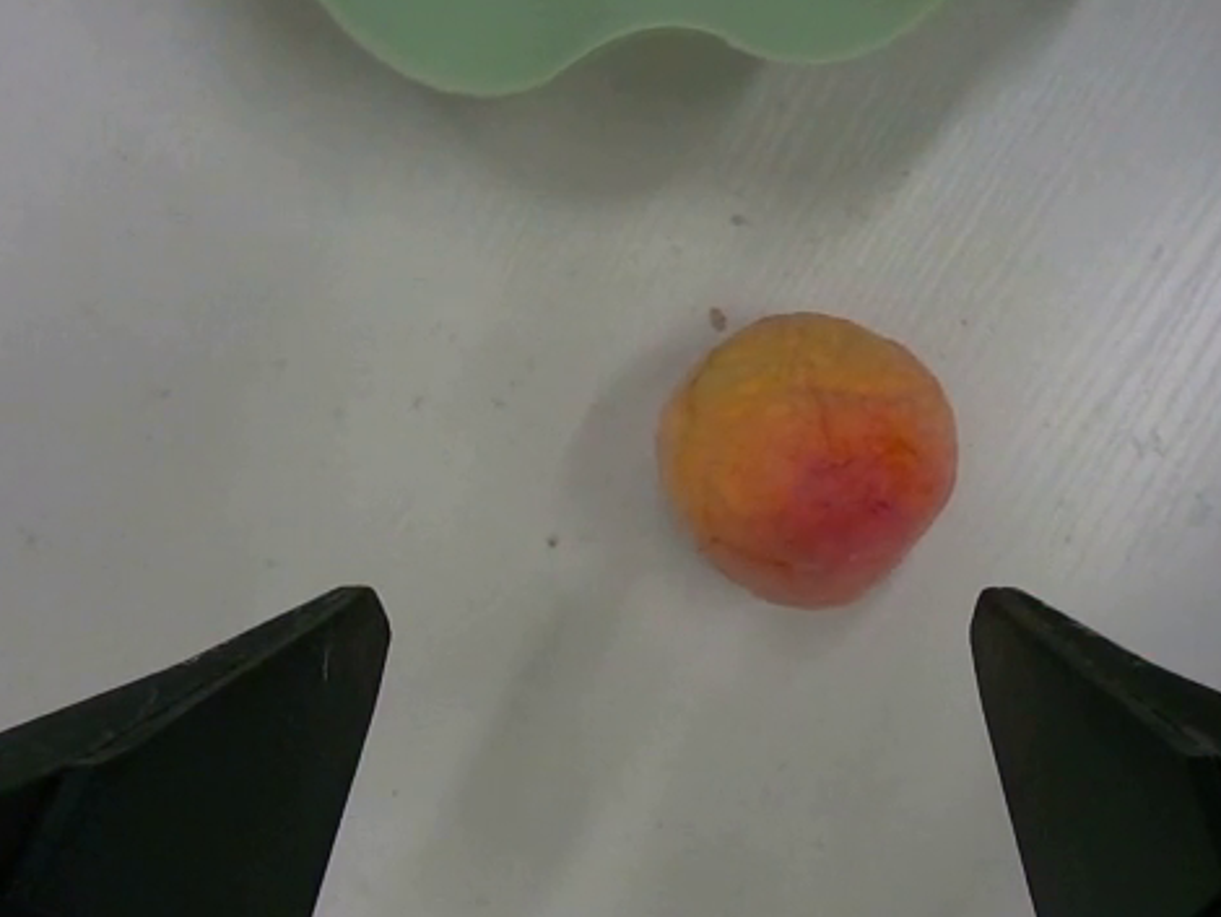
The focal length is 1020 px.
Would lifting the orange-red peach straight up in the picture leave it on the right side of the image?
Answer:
yes
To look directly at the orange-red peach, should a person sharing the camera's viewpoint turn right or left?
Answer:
right
